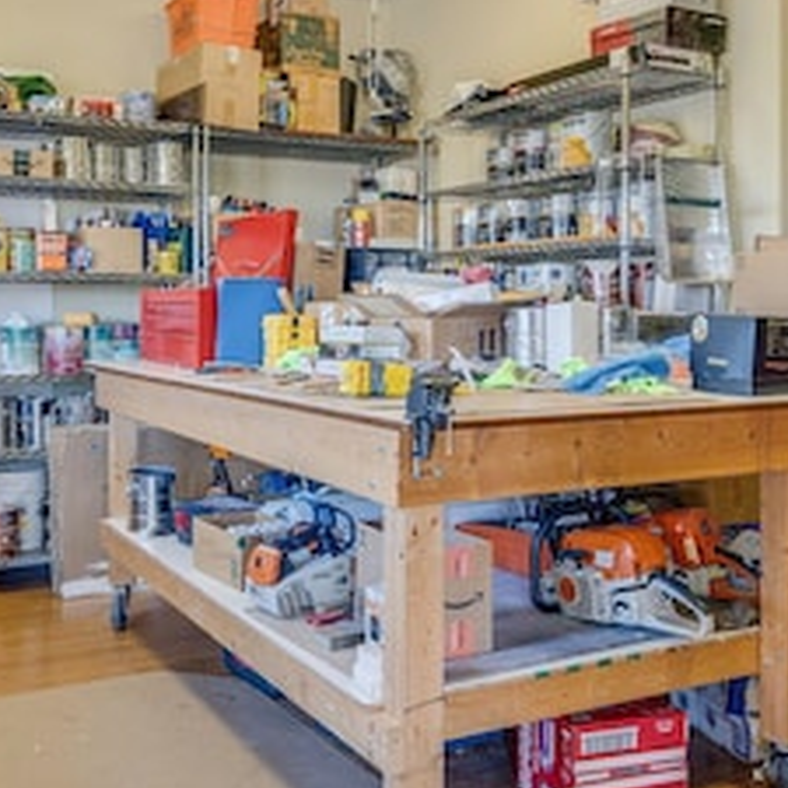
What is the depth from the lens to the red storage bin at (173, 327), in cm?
308.2
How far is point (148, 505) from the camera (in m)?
3.195
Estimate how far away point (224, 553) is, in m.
2.672
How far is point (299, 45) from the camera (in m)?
4.578
